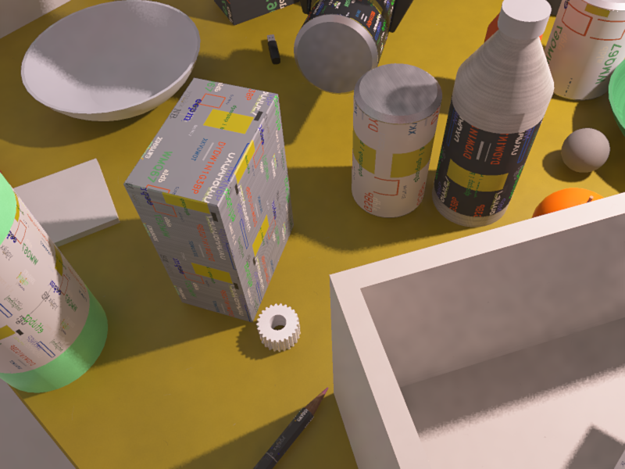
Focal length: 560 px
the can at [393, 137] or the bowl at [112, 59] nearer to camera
can
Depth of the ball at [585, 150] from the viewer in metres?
0.49
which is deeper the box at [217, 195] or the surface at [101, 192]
surface at [101, 192]
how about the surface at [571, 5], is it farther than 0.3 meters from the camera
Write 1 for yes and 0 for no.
1
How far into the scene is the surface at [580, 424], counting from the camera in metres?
0.39
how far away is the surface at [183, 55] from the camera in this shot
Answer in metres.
0.61
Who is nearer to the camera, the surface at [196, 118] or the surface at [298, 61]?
surface at [196, 118]
